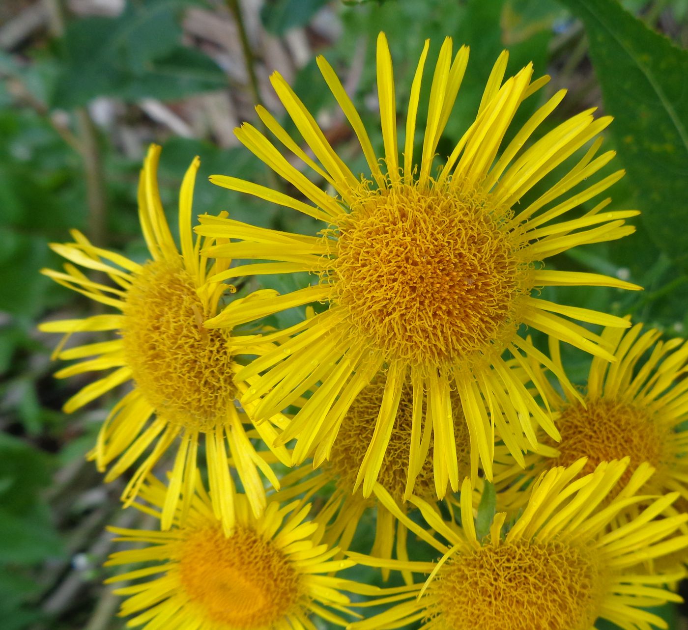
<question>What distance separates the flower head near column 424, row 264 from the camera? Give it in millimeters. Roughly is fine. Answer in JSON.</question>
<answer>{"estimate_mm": 146}</answer>
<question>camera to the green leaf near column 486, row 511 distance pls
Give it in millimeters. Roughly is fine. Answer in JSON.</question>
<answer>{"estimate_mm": 147}</answer>
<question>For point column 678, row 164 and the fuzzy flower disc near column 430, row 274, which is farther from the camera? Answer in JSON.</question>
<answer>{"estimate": "point column 678, row 164"}</answer>
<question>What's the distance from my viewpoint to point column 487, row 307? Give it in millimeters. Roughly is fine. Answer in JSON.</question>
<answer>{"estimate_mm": 148}</answer>
